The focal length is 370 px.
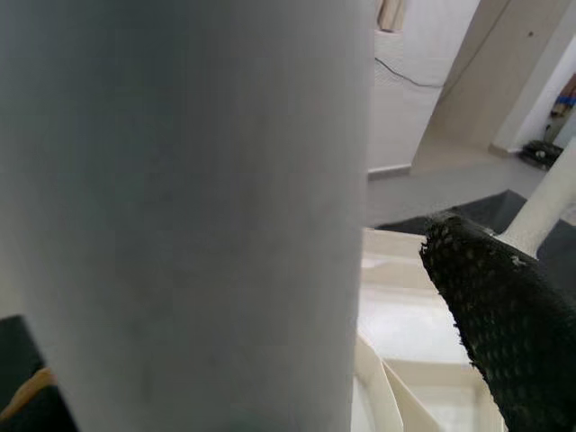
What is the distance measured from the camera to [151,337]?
0.169 feet

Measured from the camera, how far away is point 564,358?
5.9 centimetres

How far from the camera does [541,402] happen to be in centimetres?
6.2

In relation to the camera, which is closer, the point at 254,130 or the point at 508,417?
the point at 254,130

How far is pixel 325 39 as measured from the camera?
0.144 feet

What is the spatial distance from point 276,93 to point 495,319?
0.207ft

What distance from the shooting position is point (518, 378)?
6.5 centimetres

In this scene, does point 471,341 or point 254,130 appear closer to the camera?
point 254,130

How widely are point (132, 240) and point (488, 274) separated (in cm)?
6.9

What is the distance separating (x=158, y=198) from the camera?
45 mm

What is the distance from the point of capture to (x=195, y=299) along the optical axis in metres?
0.050

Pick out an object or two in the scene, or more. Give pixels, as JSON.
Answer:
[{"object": "doorway", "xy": [486, 80]}]

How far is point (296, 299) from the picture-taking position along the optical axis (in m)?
0.053

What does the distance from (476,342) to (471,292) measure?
0.035 ft

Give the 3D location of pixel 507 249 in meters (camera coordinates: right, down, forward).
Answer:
(0.047, 0.008, 0.077)

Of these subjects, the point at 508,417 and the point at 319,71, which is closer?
the point at 319,71

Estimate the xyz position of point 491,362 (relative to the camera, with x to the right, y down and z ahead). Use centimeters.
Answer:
(4.1, 3.0, 7.1)
